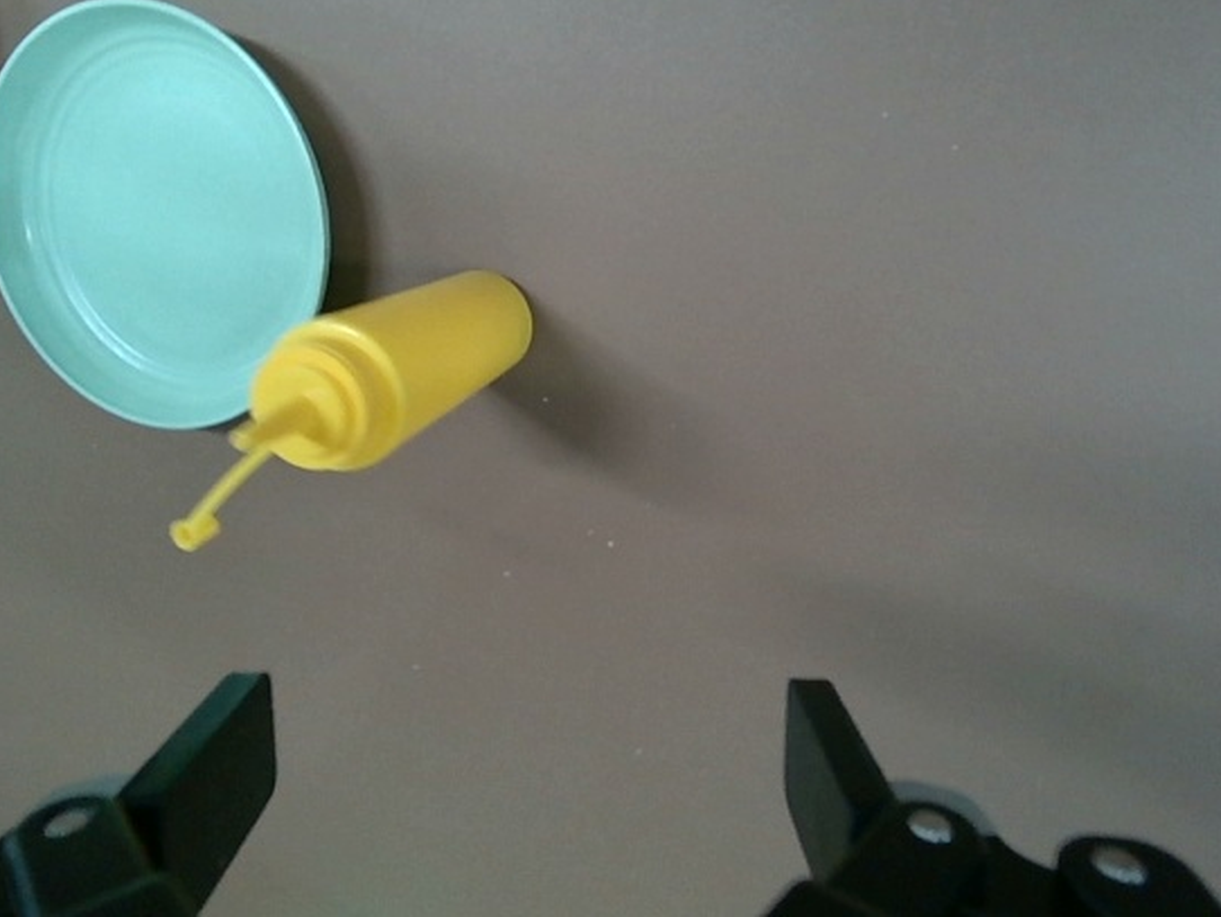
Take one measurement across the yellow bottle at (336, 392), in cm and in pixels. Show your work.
Real size ≈ 4.7 cm
Opposite edges: (304, 323), (372, 466)
Apparent size = √((372 - 304)² + (466 - 323)²) = 158 px
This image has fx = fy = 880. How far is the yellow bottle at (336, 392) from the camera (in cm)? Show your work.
Distance from the camera = focal length × real size / apparent size = 880 × 4.7 / 158 = 26.2 cm
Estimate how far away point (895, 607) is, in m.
0.367
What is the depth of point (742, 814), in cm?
41.2
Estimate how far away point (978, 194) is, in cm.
32.1
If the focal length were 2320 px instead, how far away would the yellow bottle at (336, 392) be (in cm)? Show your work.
Distance from the camera = focal length × real size / apparent size = 2320 × 4.7 / 158 = 69.0 cm
